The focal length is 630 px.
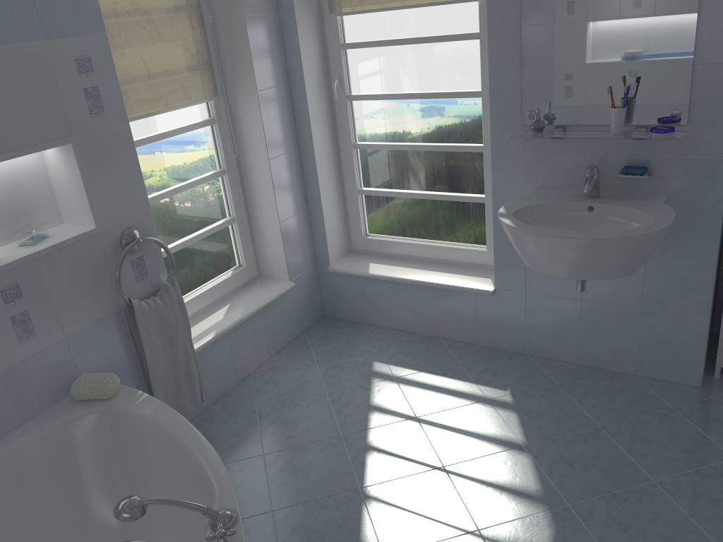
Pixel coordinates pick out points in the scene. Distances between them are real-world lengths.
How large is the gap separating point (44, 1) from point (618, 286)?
244 cm

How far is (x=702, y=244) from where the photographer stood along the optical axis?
2.46 metres

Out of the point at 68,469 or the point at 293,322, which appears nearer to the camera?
the point at 68,469

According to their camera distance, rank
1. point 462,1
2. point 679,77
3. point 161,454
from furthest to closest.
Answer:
point 462,1 → point 679,77 → point 161,454

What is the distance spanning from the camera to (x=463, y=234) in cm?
324

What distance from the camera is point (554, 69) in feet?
8.15

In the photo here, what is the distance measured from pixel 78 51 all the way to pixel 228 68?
0.92m

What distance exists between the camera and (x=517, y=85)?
2.59 m

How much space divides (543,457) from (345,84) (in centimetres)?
203

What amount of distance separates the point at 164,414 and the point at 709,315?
84.7 inches

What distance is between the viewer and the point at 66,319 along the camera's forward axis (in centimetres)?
227

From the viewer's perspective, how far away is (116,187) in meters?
2.39

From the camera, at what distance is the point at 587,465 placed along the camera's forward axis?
233 cm

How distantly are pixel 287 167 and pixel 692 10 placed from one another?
191 cm

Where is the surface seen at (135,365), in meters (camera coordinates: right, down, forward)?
(-0.93, 0.39, 2.57)

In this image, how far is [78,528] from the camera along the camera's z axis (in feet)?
7.08

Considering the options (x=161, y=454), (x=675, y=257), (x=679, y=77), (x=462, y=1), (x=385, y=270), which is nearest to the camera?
(x=161, y=454)

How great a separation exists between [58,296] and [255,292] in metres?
1.18

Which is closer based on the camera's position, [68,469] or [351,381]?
[68,469]

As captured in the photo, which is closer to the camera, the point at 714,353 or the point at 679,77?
the point at 679,77

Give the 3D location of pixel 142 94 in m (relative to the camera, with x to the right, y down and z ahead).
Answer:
(-0.92, -0.74, 2.64)

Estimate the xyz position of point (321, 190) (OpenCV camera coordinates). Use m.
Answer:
(-0.21, -0.43, 3.36)

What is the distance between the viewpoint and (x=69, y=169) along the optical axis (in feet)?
7.45
